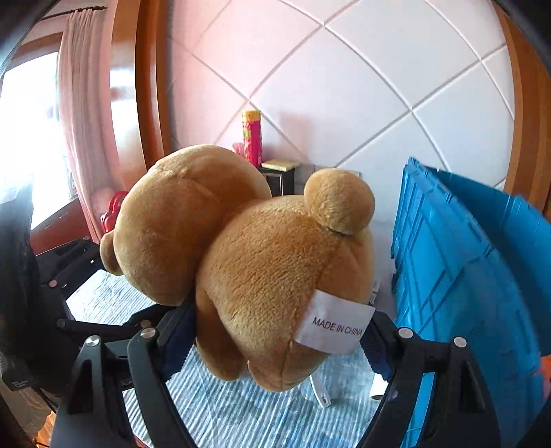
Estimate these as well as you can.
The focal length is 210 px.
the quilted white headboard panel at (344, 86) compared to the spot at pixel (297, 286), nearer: The spot at pixel (297, 286)
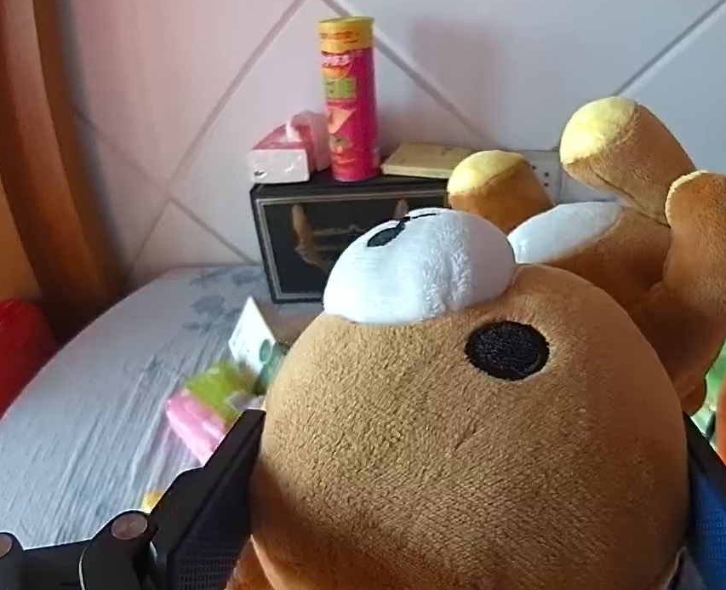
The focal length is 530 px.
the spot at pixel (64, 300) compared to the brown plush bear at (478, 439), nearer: The brown plush bear at (478, 439)
